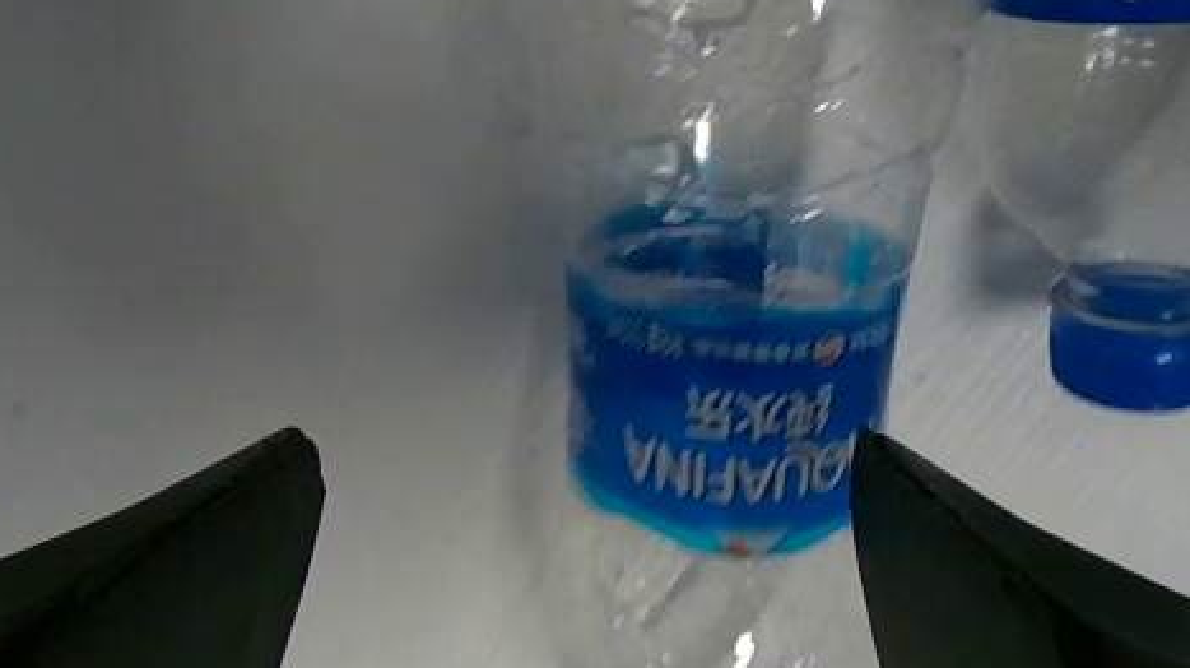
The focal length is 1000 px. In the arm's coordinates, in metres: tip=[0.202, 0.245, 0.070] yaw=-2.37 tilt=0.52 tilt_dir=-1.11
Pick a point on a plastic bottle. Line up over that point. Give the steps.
Plastic bottle: pixel (1175, 95)
Spot straight below the gripper: (568, 398)
Gap right in the picture: about 0.128 m
Gap up in the picture: about 0.043 m
Picture right, in the arm's axes = (cos(yaw), sin(yaw)) = (cos(-2.37), sin(-2.37)) = (-0.717, -0.697)
Picture up, in the arm's axes = (-sin(yaw), cos(yaw)) = (0.697, -0.717)
Move = gap right * picture right + gap up * picture up = 0.128 * (-0.717, -0.697) + 0.043 * (0.697, -0.717) = (-0.062, -0.120) m
New position = tip + move = (0.202, 0.245) + (-0.062, -0.120) = (0.140, 0.125) m
Length of the move = sqrt((-0.062)^2 + (-0.120)^2) = 0.135 m
Lined up to begin with (within 0.02 m)? 0.135 >= 0.02, so no
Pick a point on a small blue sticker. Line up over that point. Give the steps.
Small blue sticker: pixel (717, 416)
Spot straight below the gripper: (568, 398)
Gap right in the picture: about 0.020 m
Gap up in the picture: about 0.005 m
Picture right, in the arm's axes = (cos(yaw), sin(yaw)) = (cos(-2.37), sin(-2.37)) = (-0.717, -0.697)
Picture up, in the arm's axes = (-sin(yaw), cos(yaw)) = (0.697, -0.717)
Move = gap right * picture right + gap up * picture up = 0.020 * (-0.717, -0.697) + 0.005 * (0.697, -0.717) = (-0.011, -0.018) m
New position = tip + move = (0.202, 0.245) + (-0.011, -0.018) = (0.191, 0.227) m
Length of the move = sqrt((-0.011)^2 + (-0.018)^2) = 0.021 m
Lined up to begin with (within 0.02 m)? 0.021 >= 0.02, so no
